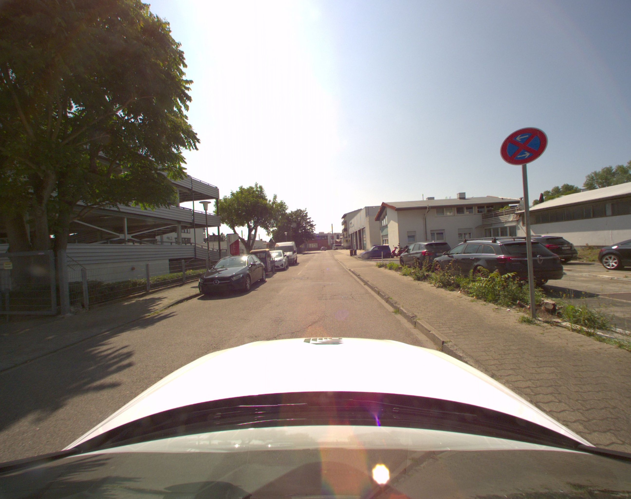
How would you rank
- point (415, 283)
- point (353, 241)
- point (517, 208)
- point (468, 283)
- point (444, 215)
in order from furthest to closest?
point (353, 241), point (444, 215), point (517, 208), point (415, 283), point (468, 283)

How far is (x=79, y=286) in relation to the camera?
23.6 feet

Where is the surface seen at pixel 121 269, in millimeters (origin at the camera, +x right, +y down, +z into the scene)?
(-12432, 1309, 14762)

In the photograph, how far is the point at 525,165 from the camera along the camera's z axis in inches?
159

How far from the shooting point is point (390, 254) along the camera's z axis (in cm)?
2522

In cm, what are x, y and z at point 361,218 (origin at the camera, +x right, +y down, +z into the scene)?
(919, -650, 5231)

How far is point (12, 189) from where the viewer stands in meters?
6.73

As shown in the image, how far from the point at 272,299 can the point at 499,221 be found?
88.2 ft

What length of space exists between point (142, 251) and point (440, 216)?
28455mm

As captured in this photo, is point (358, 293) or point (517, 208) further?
point (517, 208)

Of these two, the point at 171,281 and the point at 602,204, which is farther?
the point at 602,204

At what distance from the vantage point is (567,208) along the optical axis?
1777 cm

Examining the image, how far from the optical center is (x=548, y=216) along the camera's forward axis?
1910cm

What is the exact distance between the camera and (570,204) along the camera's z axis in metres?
17.0

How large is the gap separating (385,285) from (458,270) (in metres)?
2.27

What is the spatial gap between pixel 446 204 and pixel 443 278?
22.2 meters

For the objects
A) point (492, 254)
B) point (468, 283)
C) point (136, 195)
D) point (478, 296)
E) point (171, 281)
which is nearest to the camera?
point (478, 296)

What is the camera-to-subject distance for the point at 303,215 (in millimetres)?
66588

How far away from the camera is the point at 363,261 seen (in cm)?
2340

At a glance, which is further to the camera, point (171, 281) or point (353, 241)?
point (353, 241)

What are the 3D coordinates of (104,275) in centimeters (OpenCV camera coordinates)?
(-1256, 160, 1374)

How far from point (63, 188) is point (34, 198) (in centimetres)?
99

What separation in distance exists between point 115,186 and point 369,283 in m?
10.5
